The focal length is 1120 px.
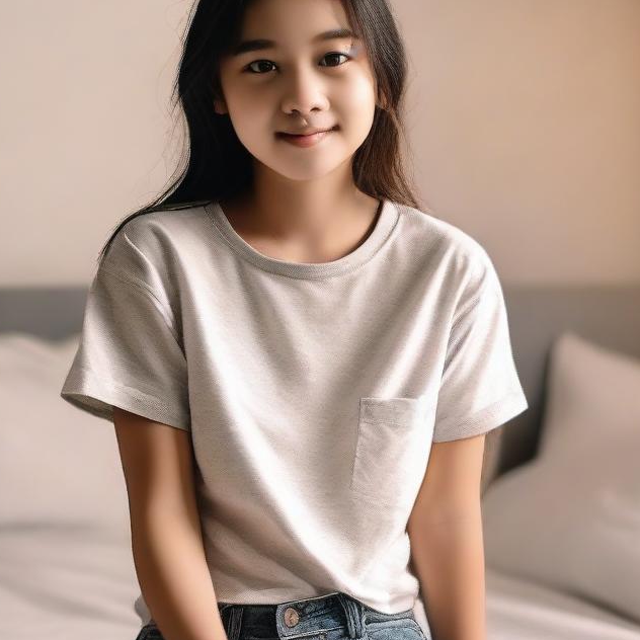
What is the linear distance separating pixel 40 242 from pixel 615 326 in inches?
49.3

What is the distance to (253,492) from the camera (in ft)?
3.24

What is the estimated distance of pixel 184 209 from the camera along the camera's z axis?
1.12 metres

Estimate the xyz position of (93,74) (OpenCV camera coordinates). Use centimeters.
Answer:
(-47, -51, 234)

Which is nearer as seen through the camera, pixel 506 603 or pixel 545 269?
pixel 506 603

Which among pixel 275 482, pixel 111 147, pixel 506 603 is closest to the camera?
pixel 275 482

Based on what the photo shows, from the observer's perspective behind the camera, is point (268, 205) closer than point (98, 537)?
Yes

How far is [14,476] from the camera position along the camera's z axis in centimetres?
199

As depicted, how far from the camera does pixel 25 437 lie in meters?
2.01

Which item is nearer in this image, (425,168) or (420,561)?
(420,561)

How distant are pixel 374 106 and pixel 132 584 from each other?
0.95 m

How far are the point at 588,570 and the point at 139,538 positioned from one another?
93 cm

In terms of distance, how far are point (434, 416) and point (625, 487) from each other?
30.9 inches

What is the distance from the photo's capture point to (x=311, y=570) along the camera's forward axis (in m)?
0.98

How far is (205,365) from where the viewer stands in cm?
101

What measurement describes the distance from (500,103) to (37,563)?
1.44 m

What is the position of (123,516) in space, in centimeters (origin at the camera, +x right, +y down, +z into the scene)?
(-36, 36, 203)

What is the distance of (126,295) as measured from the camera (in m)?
1.04

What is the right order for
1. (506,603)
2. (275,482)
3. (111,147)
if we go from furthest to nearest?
(111,147), (506,603), (275,482)

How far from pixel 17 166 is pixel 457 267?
1.44 meters

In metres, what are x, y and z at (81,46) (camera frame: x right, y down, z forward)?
(-0.49, -0.57, 2.33)

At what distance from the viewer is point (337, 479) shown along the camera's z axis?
3.39 feet

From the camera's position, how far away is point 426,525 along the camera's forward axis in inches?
43.6
